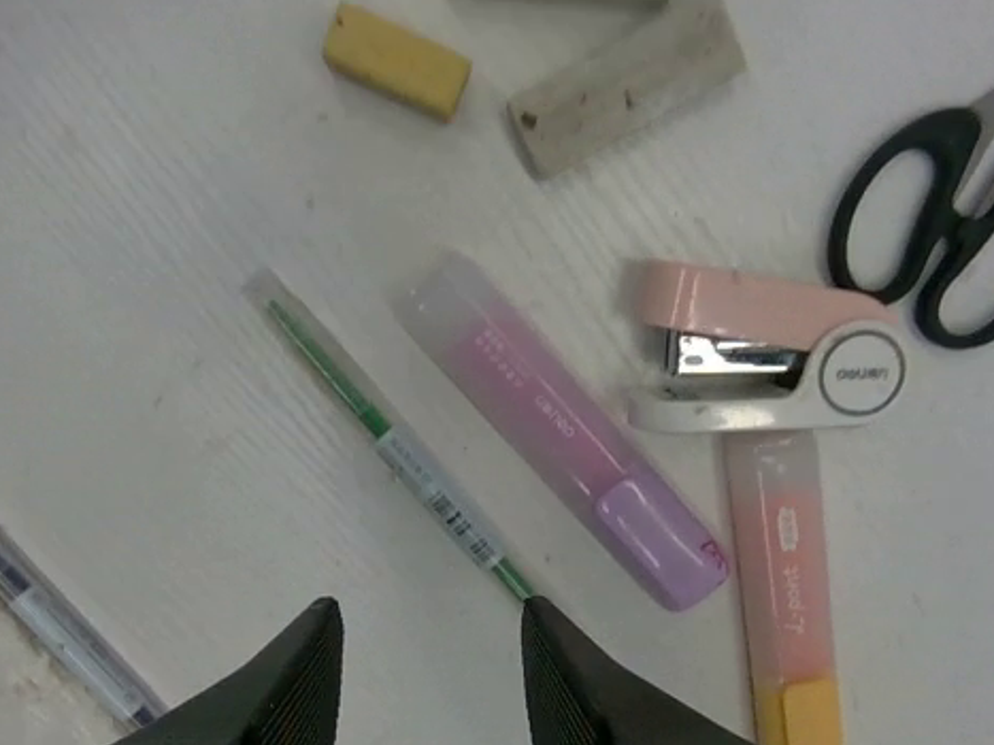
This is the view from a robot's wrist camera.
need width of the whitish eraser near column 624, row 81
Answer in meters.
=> around 0.021 m
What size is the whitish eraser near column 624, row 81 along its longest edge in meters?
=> around 0.056 m
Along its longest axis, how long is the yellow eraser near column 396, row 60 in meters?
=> around 0.033 m
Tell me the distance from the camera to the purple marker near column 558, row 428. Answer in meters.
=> around 0.218 m
